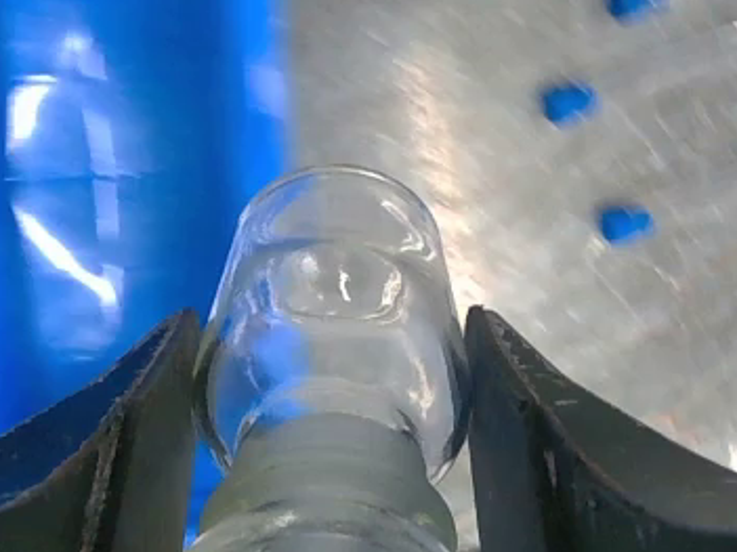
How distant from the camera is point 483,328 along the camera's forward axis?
0.131 meters

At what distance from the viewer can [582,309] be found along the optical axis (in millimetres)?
340

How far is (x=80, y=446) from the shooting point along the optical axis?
86 mm

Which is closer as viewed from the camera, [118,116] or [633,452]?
[633,452]

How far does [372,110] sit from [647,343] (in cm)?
15.5

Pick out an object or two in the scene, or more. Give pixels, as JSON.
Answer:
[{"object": "small clear glass flask", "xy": [334, 349]}]

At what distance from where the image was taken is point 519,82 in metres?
0.307

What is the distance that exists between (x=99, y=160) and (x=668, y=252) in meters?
0.226

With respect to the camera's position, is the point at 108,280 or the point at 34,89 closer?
the point at 34,89

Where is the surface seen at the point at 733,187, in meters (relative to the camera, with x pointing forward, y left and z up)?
(0.338, -0.149, 0.036)

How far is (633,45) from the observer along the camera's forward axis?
31.2 centimetres

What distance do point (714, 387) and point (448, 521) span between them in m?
0.301

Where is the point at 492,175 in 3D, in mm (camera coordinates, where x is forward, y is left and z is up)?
(315, -47, 39)

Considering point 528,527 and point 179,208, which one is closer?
point 528,527

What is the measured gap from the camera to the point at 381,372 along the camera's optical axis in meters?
0.118

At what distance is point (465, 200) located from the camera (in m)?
0.316

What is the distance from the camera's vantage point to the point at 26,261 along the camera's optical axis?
0.284 metres

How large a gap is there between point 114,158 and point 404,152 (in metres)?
0.104
